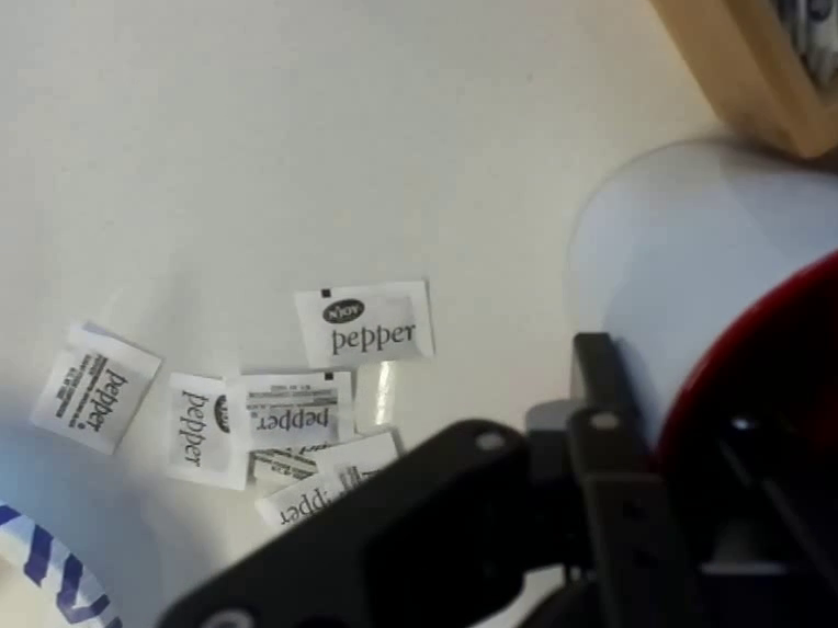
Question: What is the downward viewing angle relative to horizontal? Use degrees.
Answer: 68

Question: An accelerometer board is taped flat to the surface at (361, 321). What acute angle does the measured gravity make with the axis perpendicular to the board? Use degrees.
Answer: 1

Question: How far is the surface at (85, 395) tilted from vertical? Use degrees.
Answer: 88

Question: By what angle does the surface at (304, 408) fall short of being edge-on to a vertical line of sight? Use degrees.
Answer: 83

